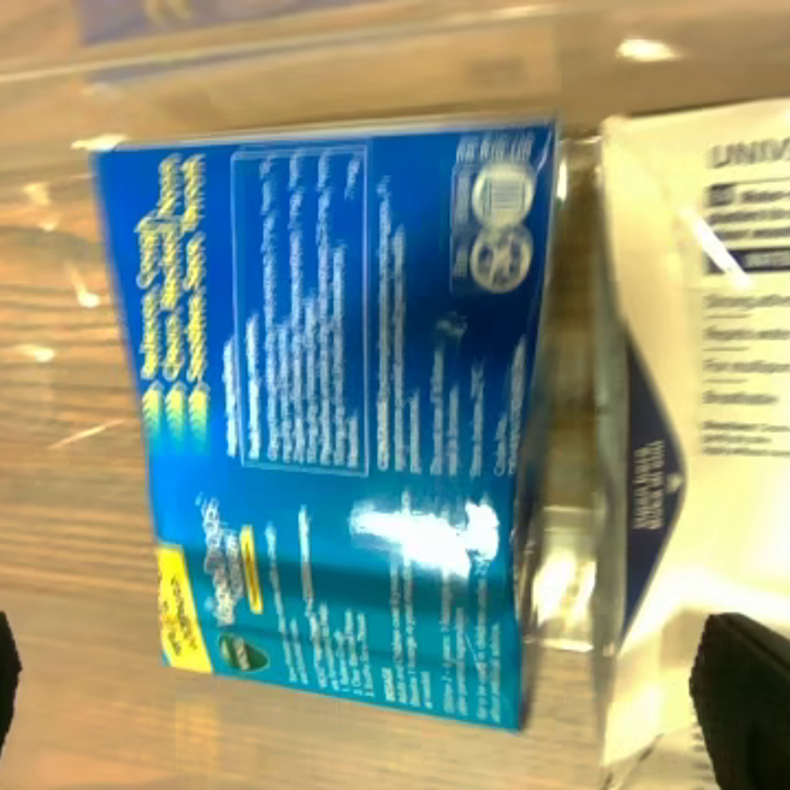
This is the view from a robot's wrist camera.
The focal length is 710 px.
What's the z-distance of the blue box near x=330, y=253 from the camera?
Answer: It's about 11.5 cm away.
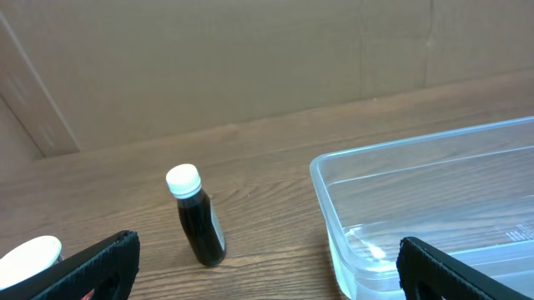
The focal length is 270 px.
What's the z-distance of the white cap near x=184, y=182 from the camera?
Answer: It's about 25.0 cm away.
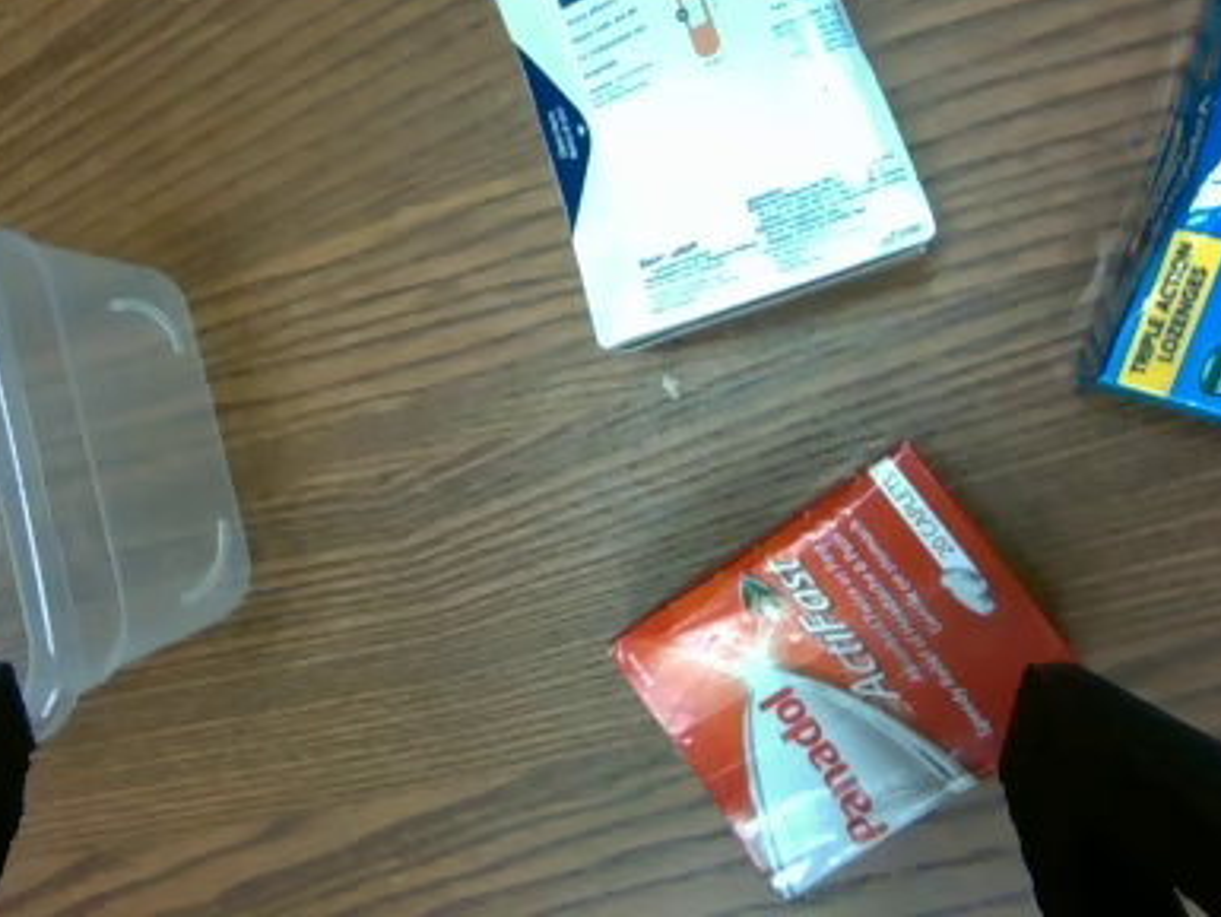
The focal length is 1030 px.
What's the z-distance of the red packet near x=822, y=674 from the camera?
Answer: It's about 23.5 cm away.
